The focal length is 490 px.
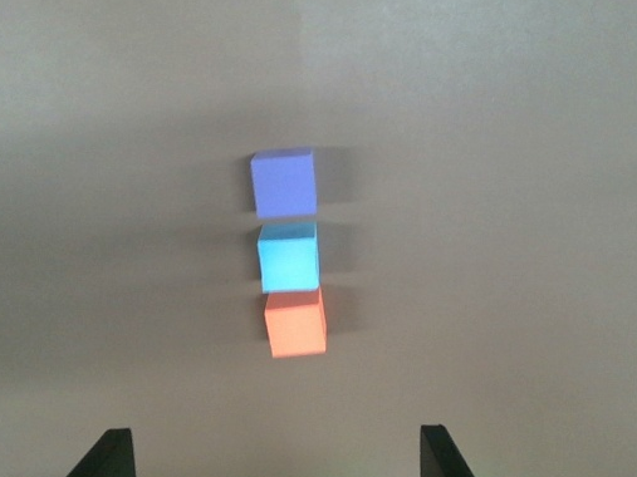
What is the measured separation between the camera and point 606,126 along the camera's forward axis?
1.720 ft

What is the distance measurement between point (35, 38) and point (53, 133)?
98 mm

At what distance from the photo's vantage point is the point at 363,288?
59.6 centimetres

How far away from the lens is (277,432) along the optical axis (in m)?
0.67

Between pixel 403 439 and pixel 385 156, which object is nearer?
pixel 385 156

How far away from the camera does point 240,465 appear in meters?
0.70

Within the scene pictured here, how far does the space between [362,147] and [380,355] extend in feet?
0.88

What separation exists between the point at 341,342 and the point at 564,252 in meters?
0.29

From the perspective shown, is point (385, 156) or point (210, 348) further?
point (210, 348)

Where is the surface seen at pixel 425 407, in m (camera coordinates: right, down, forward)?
(0.145, 0.230, 0.653)

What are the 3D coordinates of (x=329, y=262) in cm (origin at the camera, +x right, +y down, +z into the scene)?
(1.4, 3.0, 58.6)

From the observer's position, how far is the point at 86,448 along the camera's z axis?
0.69 metres

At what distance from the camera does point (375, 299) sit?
0.60 meters

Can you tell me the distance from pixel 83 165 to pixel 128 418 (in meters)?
0.36

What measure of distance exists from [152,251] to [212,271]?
76 millimetres

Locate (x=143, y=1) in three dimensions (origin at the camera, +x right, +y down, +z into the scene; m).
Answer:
(-0.176, -0.239, 0.493)

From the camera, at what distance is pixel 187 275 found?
0.59 meters

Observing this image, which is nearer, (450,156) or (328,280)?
(450,156)

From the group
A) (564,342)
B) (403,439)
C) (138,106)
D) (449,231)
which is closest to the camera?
(138,106)

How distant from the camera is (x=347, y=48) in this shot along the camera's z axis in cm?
50.4

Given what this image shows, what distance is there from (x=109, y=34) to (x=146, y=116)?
3.43 inches

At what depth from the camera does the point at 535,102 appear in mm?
518

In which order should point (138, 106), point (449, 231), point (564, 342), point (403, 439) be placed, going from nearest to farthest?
1. point (138, 106)
2. point (449, 231)
3. point (564, 342)
4. point (403, 439)
